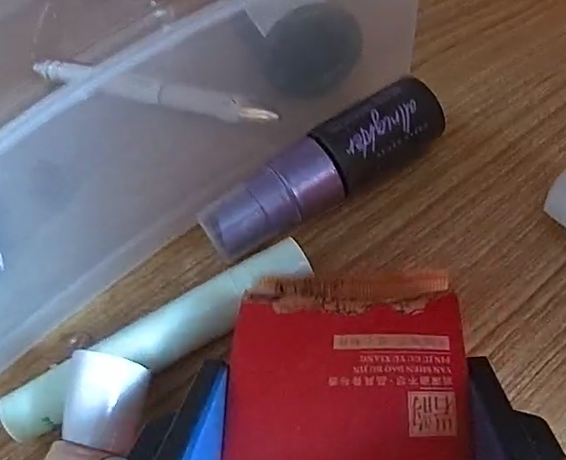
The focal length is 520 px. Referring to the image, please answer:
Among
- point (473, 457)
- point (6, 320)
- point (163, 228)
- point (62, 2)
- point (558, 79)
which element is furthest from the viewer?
point (62, 2)

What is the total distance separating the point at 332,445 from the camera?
0.099m

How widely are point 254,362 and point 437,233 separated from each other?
81 millimetres

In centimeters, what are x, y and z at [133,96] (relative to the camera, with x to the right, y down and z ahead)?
(-3.8, -3.4, 12.4)

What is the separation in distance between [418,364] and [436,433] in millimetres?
16

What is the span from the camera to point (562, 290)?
144 millimetres

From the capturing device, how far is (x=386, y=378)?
0.106m

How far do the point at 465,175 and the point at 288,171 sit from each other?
66 millimetres

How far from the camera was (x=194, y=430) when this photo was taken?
0.298 ft

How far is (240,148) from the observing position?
0.552 feet

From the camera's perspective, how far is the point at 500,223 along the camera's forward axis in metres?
0.162

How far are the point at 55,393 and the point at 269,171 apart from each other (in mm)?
94

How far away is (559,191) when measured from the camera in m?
0.145

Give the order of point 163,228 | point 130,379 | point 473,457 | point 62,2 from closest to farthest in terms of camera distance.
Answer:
1. point 473,457
2. point 130,379
3. point 163,228
4. point 62,2

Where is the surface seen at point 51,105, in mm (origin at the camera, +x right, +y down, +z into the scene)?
(-55, -29, 110)

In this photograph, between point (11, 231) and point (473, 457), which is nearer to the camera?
point (473, 457)

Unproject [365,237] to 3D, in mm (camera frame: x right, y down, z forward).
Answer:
(27, 3, 166)

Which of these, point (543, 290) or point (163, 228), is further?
point (163, 228)

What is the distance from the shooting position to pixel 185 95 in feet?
0.446

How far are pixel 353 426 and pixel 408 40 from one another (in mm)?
146

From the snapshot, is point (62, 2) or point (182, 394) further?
point (62, 2)

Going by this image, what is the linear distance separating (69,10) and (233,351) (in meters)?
0.213

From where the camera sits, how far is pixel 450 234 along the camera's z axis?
6.39 inches
